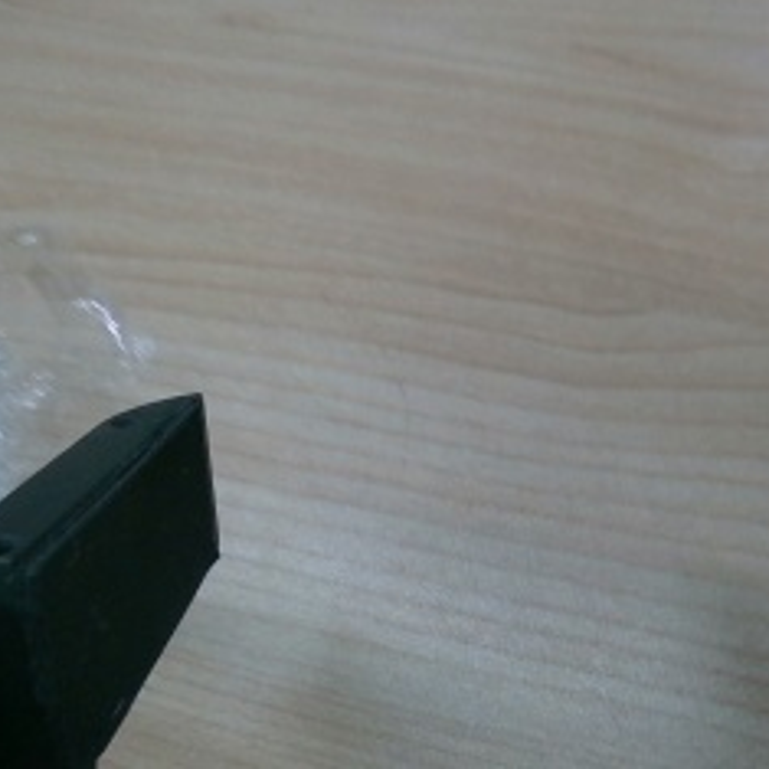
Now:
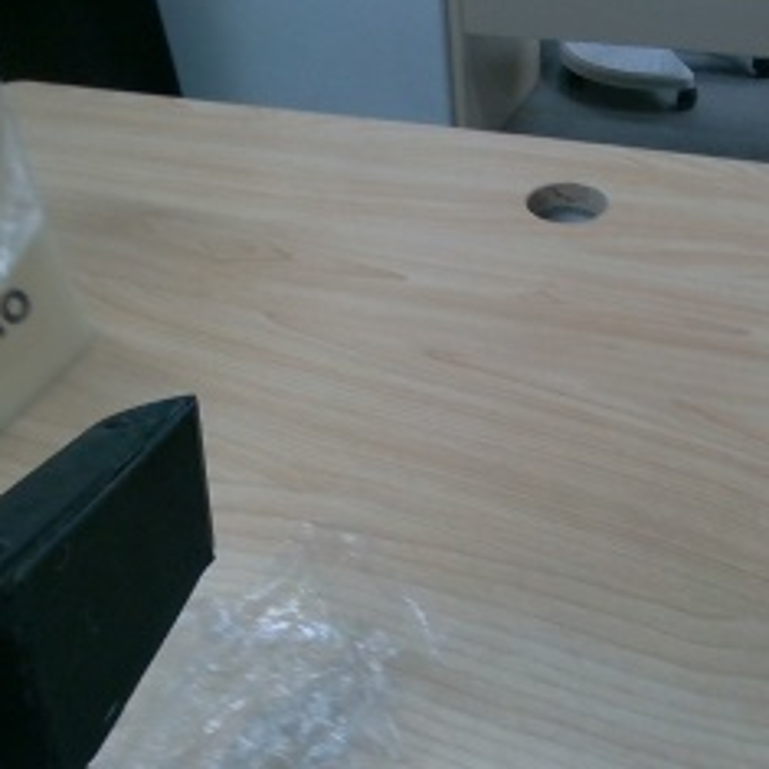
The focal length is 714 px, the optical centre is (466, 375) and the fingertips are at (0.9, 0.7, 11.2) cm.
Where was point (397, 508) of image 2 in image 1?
[153, 216]
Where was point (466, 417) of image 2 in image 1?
[268, 92]
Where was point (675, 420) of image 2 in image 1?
[571, 68]
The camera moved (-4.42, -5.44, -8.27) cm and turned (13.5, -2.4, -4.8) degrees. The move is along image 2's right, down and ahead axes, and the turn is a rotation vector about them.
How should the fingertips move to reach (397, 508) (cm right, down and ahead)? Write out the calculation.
Same point in image 1: (153, 216)
Lens distortion: small
Corrected for the turn = (153, 216) rotated by (-13.5, 2.4, 4.8) degrees = (203, 365)
Shift in x = 203 - 397 = -194 px
Pixels from centre = 203 - 466 = -263 px
Depth = (focal length * move right - pixels from centre * move ahead) / shift = (714 * (-4.42) - (-263) * (-8.27)) / (-194) = (-3155.88 - 2175.01) / (-194) = -5330.89 / (-194) = 27.5 cm
Right of the camera = (x - centre x) * depth / focal length = (397 - 466) * 27.5 / 714 = -2.7 cm
Down from the camera = (y - centre y) * depth / focal length = (508 - 375) * 27.5 / 714 = 5.1 cm
Offset = (right, down, depth) - fingertips = (-2.7, 5.1, 27.5) - (0.9, 0.7, 11.2) = (-3.6, 4.4, 16.3) cm
Is that point where the fingertips would close? no
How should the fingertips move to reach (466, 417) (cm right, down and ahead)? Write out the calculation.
Same point in image 1: (268, 92)
Lens distortion: small
Corrected for the turn = (268, 92) rotated by (-13.5, 2.4, 4.8) degrees = (327, 262)
Shift in y = 262 - 417 = -155 px
Pixels from centre = 262 - 375 = -113 px
Depth = (focal length * move down - pixels from centre * move ahead) / shift = (714 * (-5.44) - (-113) * (-8.27)) / (-155) = (-3884.16 - 934.51) / (-155) = -4818.67 / (-155) = 31.1 cm
Right of the camera = (x - centre x) * depth / focal length = (466 - 466) * 31.1 / 714 = 0.0 cm
Down from the camera = (y - centre y) * depth / focal length = (417 - 375) * 31.1 / 714 = 1.8 cm
Offset = (right, down, depth) - fingertips = (0.0, 1.8, 31.1) - (0.9, 0.7, 11.2) = (-0.9, 1.1, 19.9) cm
Is that point where the fingertips would close? no
